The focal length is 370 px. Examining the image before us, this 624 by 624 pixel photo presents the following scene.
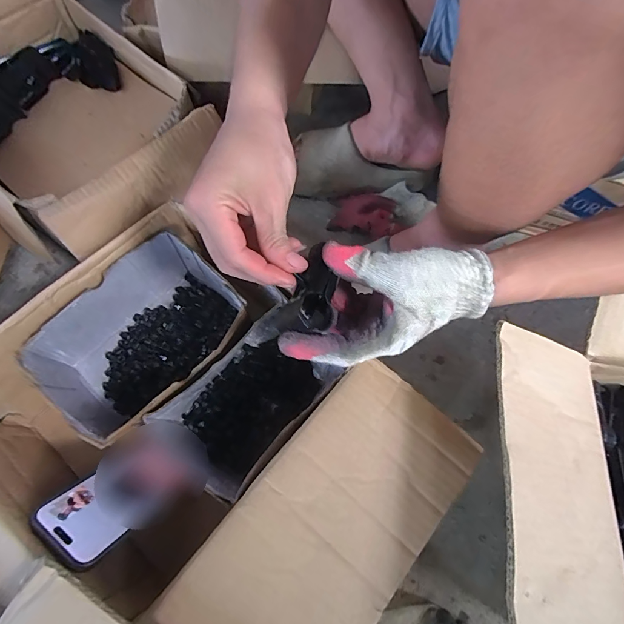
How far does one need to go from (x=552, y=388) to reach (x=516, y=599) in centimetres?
16.1

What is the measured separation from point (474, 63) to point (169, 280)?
0.428 metres

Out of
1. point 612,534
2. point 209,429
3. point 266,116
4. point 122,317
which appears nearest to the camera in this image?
point 266,116

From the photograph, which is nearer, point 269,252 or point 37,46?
point 269,252

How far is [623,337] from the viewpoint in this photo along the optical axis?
1.148 feet

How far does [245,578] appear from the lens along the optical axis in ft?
0.922

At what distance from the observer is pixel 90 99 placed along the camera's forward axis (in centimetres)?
59.6

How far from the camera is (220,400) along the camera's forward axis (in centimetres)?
45.4

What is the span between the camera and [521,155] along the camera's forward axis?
213 mm

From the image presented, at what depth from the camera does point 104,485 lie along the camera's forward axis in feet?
1.156

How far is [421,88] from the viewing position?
0.490 meters

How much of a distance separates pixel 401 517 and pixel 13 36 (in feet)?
2.799

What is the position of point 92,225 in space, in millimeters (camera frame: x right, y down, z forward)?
(-268, -106, 452)

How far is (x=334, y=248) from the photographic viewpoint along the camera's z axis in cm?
27.9

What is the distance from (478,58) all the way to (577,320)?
45.3cm

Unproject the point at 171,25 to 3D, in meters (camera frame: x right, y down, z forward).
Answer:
(-0.191, -0.390, 0.508)

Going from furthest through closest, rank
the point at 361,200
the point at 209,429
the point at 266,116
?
the point at 361,200 > the point at 209,429 > the point at 266,116

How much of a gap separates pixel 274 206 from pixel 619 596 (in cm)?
38.1

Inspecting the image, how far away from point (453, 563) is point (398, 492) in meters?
0.171

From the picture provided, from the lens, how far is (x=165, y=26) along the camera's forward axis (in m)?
0.511

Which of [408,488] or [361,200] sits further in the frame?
[361,200]

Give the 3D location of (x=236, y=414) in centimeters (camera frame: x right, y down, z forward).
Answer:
(-9.0, 12.3, 44.0)

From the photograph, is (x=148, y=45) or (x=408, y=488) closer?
(x=408, y=488)
